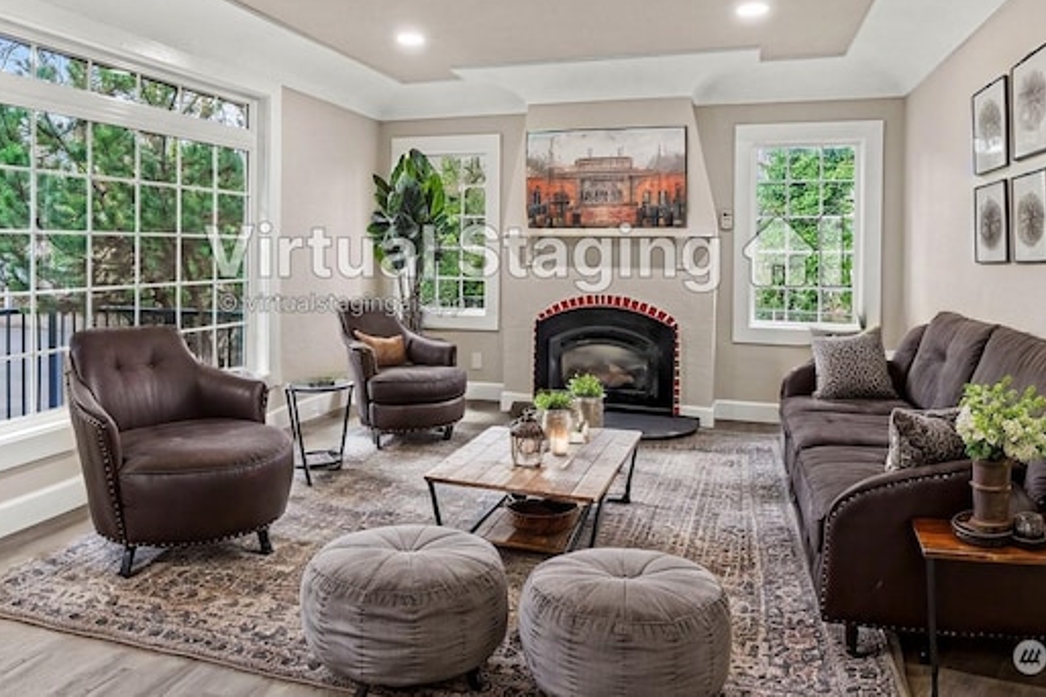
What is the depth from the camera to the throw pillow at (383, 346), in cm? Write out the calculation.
Edge pixels: (355, 338), (405, 344)
True size across the line of sight ≈ 36.7 cm
Apparent size = √((405 − 355)² + (344 − 338)²) = 50 px
Focal length ≈ 730 px
Distance from the camera = focal length × true size ÷ apparent size = 730 × 36.7 ÷ 50 = 535.8 cm
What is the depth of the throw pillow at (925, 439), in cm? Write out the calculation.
Edge pixels: (886, 457), (966, 457)
True size across the line of sight ≈ 26.0 cm
Apparent size = 966 − 886 = 80 px
Distance from the camera = focal length × true size ÷ apparent size = 730 × 26.0 ÷ 80 = 237.2 cm
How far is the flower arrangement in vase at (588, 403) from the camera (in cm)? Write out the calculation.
Edge pixels: (573, 377), (587, 441)
True size across the line of sight ≈ 34.4 cm
Apparent size = √((587 − 573)² + (441 − 377)²) = 66 px
Distance from the camera = focal length × true size ÷ apparent size = 730 × 34.4 ÷ 66 = 380.5 cm
